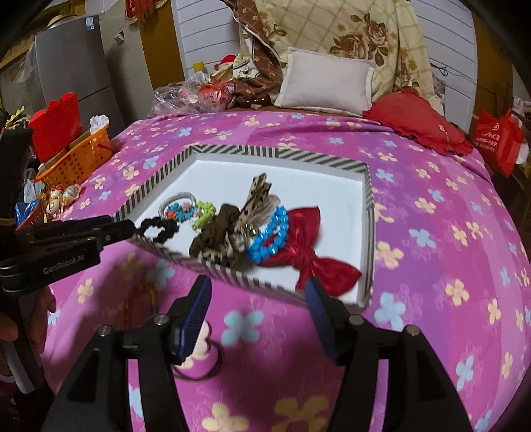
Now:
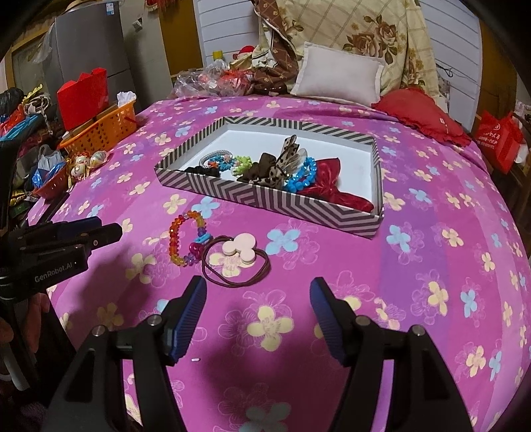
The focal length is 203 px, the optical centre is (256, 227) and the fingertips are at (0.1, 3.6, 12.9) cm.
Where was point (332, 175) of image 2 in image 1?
[309, 234]
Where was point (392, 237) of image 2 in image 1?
[381, 312]
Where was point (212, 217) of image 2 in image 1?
[166, 289]
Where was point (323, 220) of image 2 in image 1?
[293, 302]
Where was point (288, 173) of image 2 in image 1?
[254, 228]
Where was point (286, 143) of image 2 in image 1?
[254, 185]
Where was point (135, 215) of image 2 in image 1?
[96, 276]
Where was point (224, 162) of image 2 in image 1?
[183, 211]
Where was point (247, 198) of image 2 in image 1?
[201, 271]
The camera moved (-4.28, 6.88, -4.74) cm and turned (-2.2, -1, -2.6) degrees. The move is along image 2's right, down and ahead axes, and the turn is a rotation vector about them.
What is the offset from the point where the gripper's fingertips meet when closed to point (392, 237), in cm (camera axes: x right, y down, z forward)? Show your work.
Match in image 1: (381, 312)
Lens distortion: too large to triangulate
Depth ≈ 20.3 cm
Right of the camera ≈ 16.2 cm
Down from the camera ≈ 1.2 cm
Offset = (right, down, depth) - fingertips = (16.2, 1.2, 20.3) - (0.1, 3.6, 12.9) = (16.1, -2.4, 7.4) cm
Between the fingers? no
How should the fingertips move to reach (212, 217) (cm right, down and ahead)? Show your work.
Match in image 1: (166, 289)
Lens distortion: too large to triangulate
Depth ≈ 25.1 cm
Right of the camera = (x - centre x) × depth / focal length = (212 - 256) × 25.1 / 203 = -5.4 cm
Down from the camera = (y - centre y) × depth / focal length = (217 - 227) × 25.1 / 203 = -1.2 cm
Offset = (right, down, depth) - fingertips = (-5.4, -1.2, 25.1) - (0.1, 3.6, 12.9) = (-5.5, -4.8, 12.2) cm
Between the fingers? no
